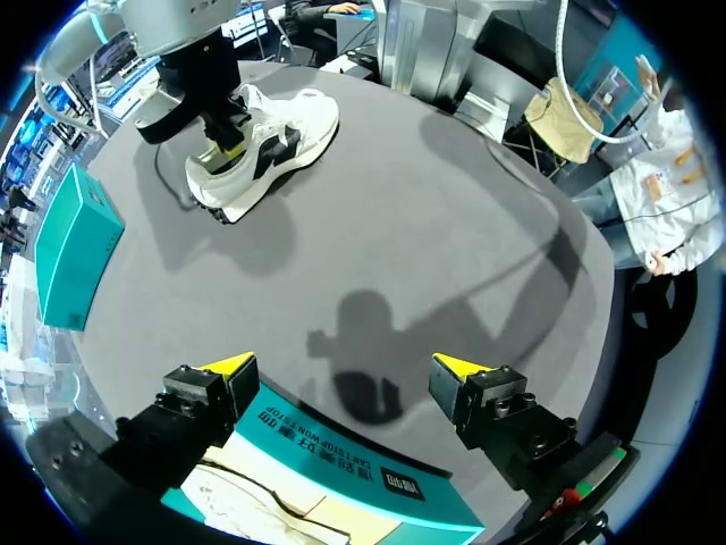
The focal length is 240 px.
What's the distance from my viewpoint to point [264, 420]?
19.4 centimetres
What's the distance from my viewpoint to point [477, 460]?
25.4 centimetres
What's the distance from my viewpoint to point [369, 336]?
30.6 centimetres
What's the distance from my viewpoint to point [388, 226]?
34.5 centimetres
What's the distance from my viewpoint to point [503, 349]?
30.2 centimetres
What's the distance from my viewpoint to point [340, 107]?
41.2 centimetres
